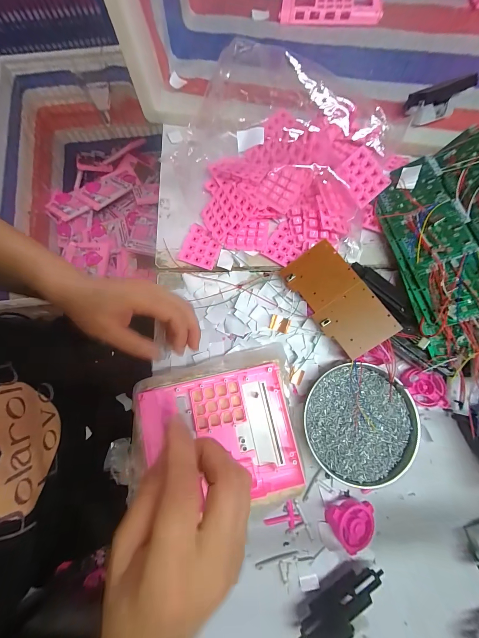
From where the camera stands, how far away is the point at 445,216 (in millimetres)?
320

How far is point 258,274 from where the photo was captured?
367mm

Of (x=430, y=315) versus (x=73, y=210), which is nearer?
(x=430, y=315)

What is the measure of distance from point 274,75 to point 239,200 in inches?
9.47

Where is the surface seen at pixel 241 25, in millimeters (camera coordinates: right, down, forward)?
(2, -511, 438)

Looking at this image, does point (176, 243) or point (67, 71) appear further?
point (67, 71)

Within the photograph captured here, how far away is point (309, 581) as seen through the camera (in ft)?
0.955

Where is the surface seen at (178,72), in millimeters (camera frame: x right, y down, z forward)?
(-100, -401, 407)

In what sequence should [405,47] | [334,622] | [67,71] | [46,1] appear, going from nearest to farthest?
[334,622] → [405,47] → [67,71] → [46,1]

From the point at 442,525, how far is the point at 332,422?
0.171 m

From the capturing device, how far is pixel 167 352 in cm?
34.1

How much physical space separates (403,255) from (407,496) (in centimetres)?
30.0

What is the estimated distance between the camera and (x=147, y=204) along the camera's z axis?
3.010ft

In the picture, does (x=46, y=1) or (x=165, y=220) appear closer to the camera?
(x=165, y=220)

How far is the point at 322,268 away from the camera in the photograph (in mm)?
333

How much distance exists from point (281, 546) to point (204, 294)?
1.048 feet

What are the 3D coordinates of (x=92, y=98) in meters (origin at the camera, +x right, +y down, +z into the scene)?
(-0.530, -0.799, 0.896)

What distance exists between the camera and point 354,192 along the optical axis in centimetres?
32.8

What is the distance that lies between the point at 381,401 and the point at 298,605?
249mm

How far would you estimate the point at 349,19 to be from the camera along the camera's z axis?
0.432 meters

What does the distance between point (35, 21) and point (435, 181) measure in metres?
1.997

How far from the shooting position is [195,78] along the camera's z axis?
1.316ft

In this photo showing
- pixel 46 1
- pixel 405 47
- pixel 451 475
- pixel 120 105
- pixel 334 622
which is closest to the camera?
pixel 334 622
